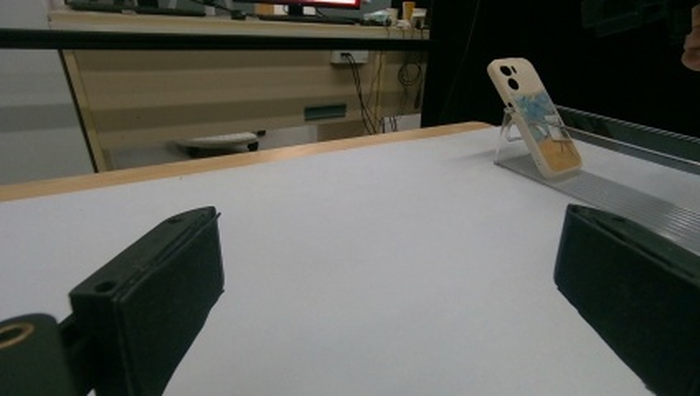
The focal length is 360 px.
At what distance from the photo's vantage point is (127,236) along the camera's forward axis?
28.3cm

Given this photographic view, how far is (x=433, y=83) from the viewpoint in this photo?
5.044 feet

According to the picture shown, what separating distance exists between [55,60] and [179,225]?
1.366m

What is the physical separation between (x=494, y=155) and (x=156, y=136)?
4.093 ft

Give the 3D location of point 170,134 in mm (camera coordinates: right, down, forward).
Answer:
(-682, -240, 1349)

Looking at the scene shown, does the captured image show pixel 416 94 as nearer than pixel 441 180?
No

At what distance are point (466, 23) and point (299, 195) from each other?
1294 millimetres

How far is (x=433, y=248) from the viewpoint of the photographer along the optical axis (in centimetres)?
29.2

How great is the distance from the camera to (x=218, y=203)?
340 millimetres

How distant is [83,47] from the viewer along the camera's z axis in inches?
33.38

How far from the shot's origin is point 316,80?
1.544m

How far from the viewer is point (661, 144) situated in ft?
1.267

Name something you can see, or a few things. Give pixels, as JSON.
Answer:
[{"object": "clear stand", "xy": [591, 195]}]

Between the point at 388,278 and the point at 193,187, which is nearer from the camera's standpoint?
the point at 388,278

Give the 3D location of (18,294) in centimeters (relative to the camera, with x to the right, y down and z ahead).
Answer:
(-20.7, 6.0, 22.2)

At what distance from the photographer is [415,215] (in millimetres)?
342

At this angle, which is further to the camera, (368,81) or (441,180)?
(368,81)

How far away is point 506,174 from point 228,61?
119.3cm
